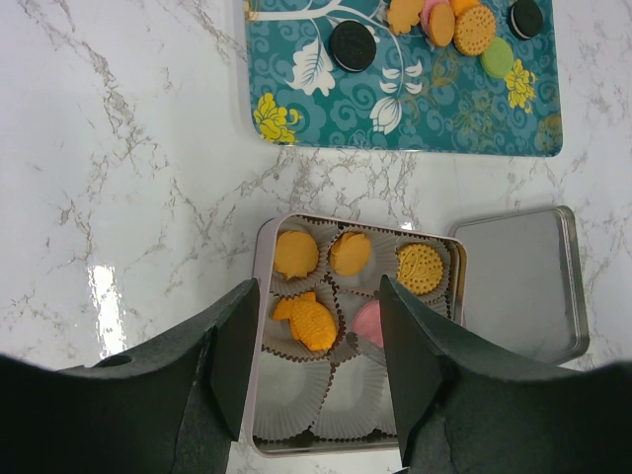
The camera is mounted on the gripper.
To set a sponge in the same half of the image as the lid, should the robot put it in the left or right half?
right
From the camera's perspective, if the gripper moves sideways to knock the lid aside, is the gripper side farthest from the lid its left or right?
left
